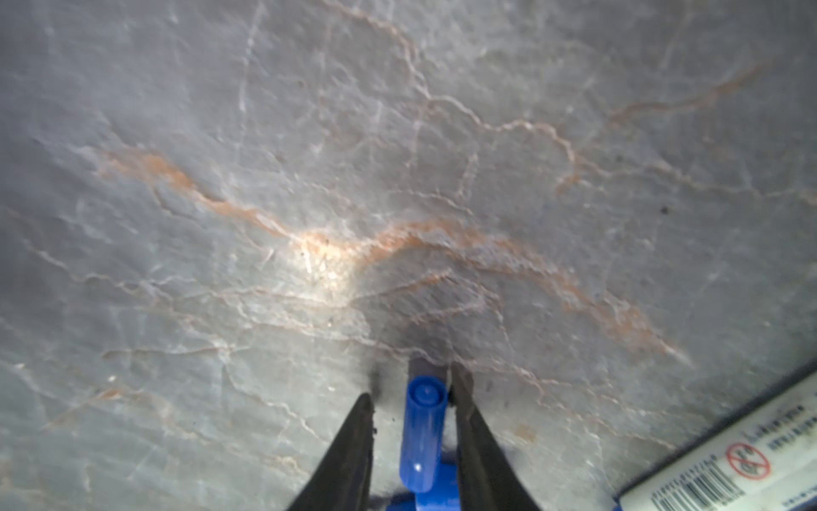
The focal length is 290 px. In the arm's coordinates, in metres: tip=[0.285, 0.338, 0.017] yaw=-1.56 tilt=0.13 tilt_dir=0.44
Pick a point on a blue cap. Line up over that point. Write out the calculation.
Blue cap: pixel (427, 394)
Going straight down, the gripper lands at: (410, 409)
Offset right in the picture ≈ 0.005 m
Offset up in the picture ≈ 0.009 m
Picture right, in the arm's axes = (cos(yaw), sin(yaw)) = (cos(-1.56), sin(-1.56)) = (0.011, -1.000)
Picture up, in the arm's axes = (-sin(yaw), cos(yaw)) = (1.000, 0.011)
Move = offset right · picture right + offset up · picture up = 0.005 · (0.011, -1.000) + 0.009 · (1.000, 0.011) = (0.009, -0.005) m
Target = tip + move = (0.285, 0.338) + (0.009, -0.005) = (0.294, 0.333) m
Distance to move = √(0.009² + (-0.005)²) = 0.010 m
Already lined up (within 0.02 m)? 0.010 < 0.02, so yes
